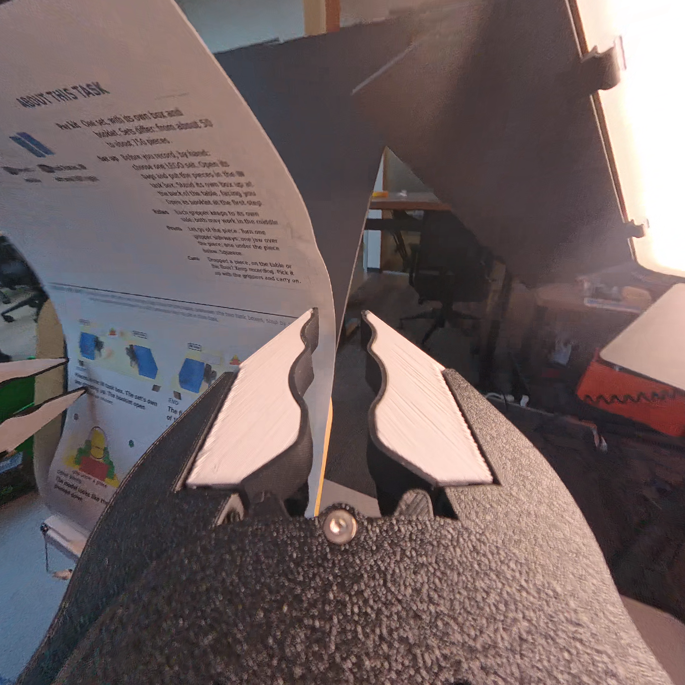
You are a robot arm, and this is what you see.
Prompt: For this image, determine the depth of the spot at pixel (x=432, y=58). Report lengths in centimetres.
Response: Somewhere near 10.5 cm.

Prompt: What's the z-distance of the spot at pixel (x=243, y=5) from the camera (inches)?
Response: The depth is 118.7 in.

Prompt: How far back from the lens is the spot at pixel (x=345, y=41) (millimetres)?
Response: About 180 mm from the camera.

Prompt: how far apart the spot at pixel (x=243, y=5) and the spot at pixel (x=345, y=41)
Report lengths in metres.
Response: Straight line: 4.509 m.

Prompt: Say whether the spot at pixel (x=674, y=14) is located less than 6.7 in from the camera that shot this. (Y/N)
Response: Y

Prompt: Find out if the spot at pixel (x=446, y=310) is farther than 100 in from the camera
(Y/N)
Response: N

